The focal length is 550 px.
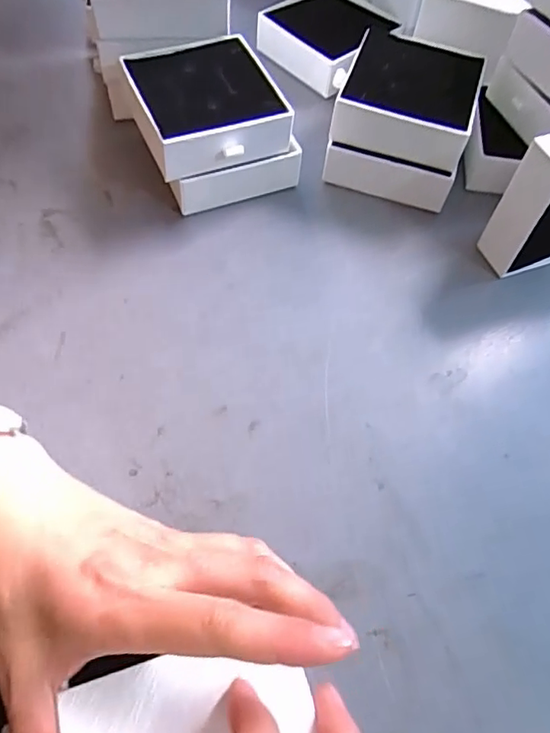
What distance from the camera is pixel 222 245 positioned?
0.370 m

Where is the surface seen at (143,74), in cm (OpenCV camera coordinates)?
(-8.7, -19.4, 36.2)

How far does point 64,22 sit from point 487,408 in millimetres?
484

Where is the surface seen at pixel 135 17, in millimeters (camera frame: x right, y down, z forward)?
(-91, -228, 354)

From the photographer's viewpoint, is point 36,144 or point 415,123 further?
point 36,144

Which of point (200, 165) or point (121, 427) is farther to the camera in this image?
point (200, 165)

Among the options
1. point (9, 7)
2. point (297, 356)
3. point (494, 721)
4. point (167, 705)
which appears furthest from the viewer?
point (9, 7)

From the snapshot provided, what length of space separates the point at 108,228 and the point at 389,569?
0.904 feet

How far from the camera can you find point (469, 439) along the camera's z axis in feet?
1.029

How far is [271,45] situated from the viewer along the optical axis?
471mm

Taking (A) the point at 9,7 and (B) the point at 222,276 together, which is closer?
(B) the point at 222,276

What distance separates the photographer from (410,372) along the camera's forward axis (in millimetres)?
334

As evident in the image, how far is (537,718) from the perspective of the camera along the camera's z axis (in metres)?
0.247

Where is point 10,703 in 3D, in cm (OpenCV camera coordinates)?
(-9.6, 12.2, 20.2)

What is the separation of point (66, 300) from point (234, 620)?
23.0 cm

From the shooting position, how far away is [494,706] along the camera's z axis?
0.248 meters

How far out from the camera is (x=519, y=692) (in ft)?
0.827

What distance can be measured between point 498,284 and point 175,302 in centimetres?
21.4

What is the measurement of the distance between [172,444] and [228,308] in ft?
0.306

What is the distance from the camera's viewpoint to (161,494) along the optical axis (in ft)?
0.935

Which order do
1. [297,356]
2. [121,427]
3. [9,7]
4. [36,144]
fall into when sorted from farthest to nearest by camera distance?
[9,7] → [36,144] → [297,356] → [121,427]

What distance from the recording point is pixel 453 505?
0.294 meters

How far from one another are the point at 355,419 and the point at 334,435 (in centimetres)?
1.6
